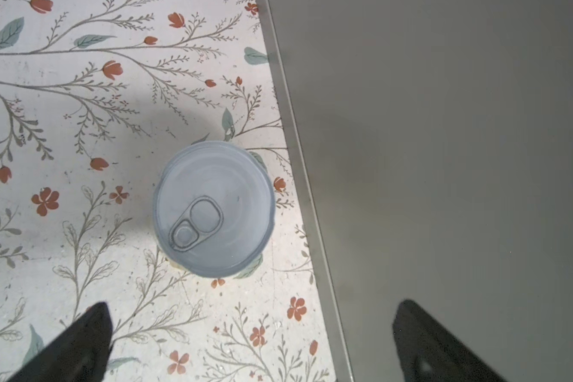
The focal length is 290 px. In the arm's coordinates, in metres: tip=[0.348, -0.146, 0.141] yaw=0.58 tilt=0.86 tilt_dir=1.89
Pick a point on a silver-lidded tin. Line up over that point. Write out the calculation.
Silver-lidded tin: at (214, 209)
Going straight down, the gripper lands at: (198, 291)
Gap right in the picture ≈ -0.001 m
Gap up in the picture ≈ 0.046 m
Picture right, in the arm's axes = (cos(yaw), sin(yaw)) = (cos(0.58), sin(0.58)) = (0.836, 0.548)
Picture up, in the arm's axes = (-sin(yaw), cos(yaw)) = (-0.548, 0.836)
Move = gap right * picture right + gap up * picture up = -0.001 * (0.836, 0.548) + 0.046 * (-0.548, 0.836) = (-0.026, 0.038) m
Goal = tip + move = (0.348, -0.146) + (-0.026, 0.038) = (0.322, -0.108) m
Distance to move = sqrt((-0.026)^2 + 0.038^2) = 0.046 m
Lined up already (within 0.02 m)? 0.046 >= 0.02, so no
